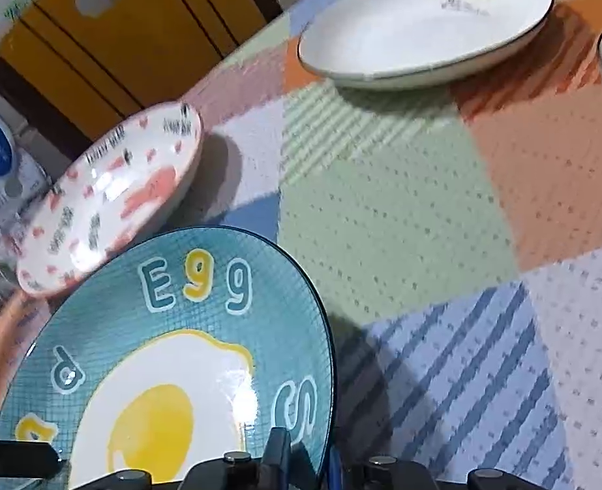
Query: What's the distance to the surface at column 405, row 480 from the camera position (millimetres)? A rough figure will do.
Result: approx. 84 mm
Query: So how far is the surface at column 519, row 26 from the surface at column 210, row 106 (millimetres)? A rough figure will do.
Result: approx. 282 mm
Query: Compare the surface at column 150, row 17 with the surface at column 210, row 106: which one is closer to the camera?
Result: the surface at column 210, row 106
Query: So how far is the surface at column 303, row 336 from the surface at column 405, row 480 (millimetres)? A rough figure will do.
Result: approx. 85 mm
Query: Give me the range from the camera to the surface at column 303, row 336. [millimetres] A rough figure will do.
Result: approx. 166 mm
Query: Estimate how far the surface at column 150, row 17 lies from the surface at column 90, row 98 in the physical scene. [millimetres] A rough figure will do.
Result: approx. 145 mm
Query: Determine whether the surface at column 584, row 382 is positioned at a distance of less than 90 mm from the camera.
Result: no
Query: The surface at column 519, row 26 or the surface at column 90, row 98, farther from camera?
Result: the surface at column 90, row 98
